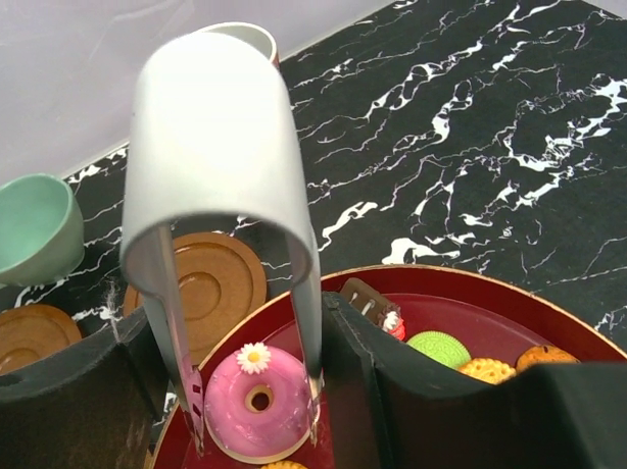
(1) Moving the pink doughnut only sideways to close the gap with the biscuit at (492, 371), does it go right or left?
Solution: right
(2) A scanner reads this picture one horizontal line at a time, beginning with the bottom line. Which of the biscuit or the teal cup does it reach first?
Solution: the biscuit
(3) Using column numbers that increase to the right, is the column of the teal cup the bigger number compared with the pink doughnut?
Solution: no
(4) Suppose a bug flipped the camera feed horizontally. Would the teal cup then show up to the left or right of the biscuit?
Solution: right
